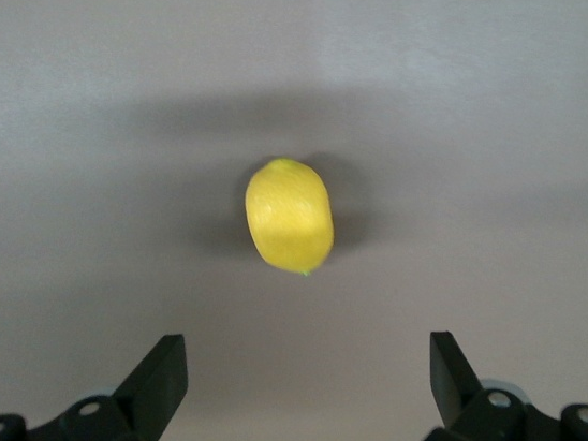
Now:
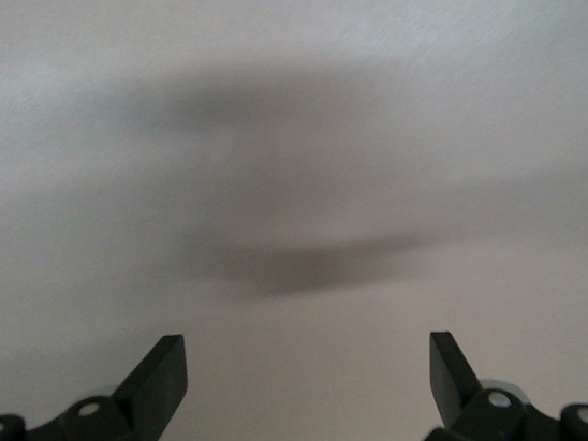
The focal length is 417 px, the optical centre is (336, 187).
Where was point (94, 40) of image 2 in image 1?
[94, 116]
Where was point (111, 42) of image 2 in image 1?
[104, 118]
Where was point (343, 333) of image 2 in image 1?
[242, 328]
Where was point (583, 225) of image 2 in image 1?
[407, 269]
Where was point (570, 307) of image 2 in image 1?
[400, 326]
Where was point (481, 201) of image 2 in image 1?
[338, 245]
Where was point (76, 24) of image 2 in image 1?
[83, 105]
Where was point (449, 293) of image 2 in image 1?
[316, 307]
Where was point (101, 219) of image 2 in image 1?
[82, 231]
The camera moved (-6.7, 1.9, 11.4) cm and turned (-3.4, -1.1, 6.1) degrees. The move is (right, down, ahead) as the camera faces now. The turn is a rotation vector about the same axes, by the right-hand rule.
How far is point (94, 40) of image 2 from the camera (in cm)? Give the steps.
In image 1: (94, 116)
Lens distortion: small
Without the rotation = (94, 116) rotated by (3.4, 1.1, -6.1) degrees = (95, 117)
Disparity in y = 117 - 40 = 77 px
Pixels from centre = 117 - 187 = -70 px
Depth = (focal length × move down - pixels from centre × move ahead) / disparity = (417 × 1.9 - (-70) × 11.4) / 77 = (792.3 - (-798)) / 77 = 1590.3 / 77 = 20.7 cm
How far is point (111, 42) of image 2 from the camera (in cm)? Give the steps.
In image 1: (104, 118)
Lens distortion: small
Without the rotation = (104, 118) rotated by (3.4, 1.1, -6.1) degrees = (105, 118)
Disparity in y = 118 - 42 = 76 px
Pixels from centre = 118 - 187 = -69 px
Depth = (focal length × move down - pixels from centre × move ahead) / disparity = (417 × 1.9 - (-69) × 11.4) / 76 = (792.3 - (-786.6)) / 76 = 1578.9 / 76 = 20.8 cm
